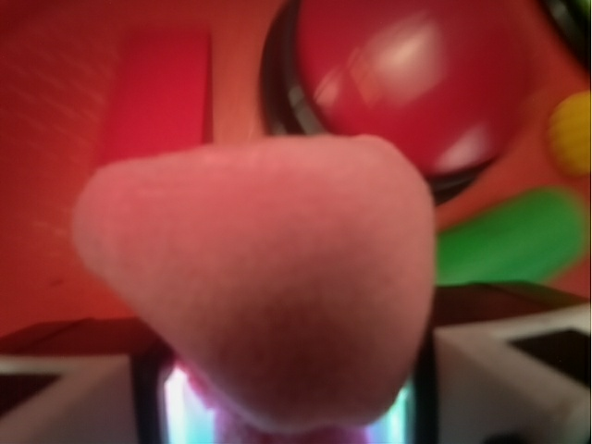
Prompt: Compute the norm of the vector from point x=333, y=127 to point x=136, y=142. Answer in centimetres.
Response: They're about 4.9 cm apart.

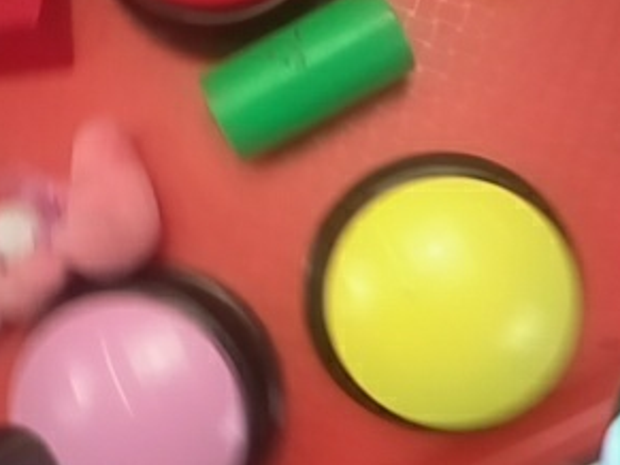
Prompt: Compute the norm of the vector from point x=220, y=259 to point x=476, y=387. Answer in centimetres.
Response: They're about 9.0 cm apart.

